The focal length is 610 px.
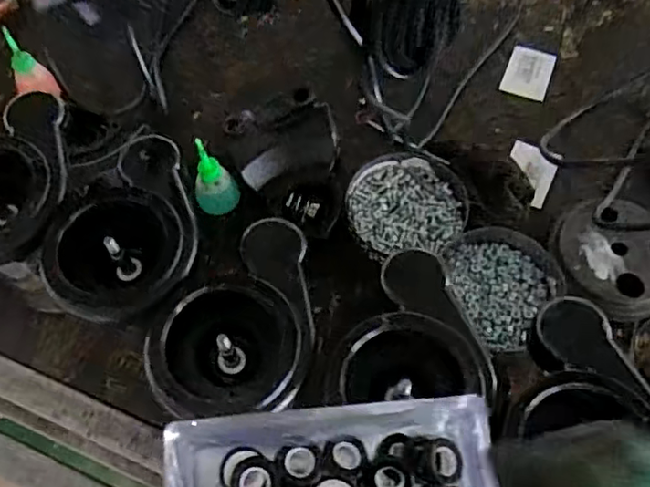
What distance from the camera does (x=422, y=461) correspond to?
0.34 m

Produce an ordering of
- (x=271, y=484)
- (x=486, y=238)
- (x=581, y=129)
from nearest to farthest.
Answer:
(x=271, y=484), (x=486, y=238), (x=581, y=129)

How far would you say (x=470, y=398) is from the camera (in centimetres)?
33.9

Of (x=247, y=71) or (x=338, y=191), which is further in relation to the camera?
(x=247, y=71)

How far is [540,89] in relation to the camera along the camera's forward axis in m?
0.78

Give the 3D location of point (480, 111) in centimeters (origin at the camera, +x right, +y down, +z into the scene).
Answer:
(19.3, -16.3, 75.9)

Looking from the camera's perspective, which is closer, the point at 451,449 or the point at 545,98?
the point at 451,449

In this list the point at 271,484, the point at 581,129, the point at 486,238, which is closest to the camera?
the point at 271,484

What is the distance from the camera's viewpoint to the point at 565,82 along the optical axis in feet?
2.58

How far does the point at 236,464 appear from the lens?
32.3 cm

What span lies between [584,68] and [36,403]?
0.76 meters

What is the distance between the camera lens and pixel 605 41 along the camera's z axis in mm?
814

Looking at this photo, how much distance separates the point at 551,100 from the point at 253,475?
0.63 m

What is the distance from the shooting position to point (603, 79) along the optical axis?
78.4 centimetres

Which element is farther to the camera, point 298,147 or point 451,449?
point 298,147

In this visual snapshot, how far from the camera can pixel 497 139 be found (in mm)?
742

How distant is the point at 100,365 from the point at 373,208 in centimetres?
33.5

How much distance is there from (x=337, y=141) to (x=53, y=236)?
0.32 meters

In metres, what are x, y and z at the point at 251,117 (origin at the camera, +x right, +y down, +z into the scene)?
(-0.086, -0.147, 0.715)

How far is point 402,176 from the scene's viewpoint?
2.306 ft

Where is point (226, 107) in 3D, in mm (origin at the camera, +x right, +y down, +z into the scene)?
(-127, -176, 792)

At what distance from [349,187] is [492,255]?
175mm

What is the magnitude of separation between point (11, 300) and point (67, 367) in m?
0.10
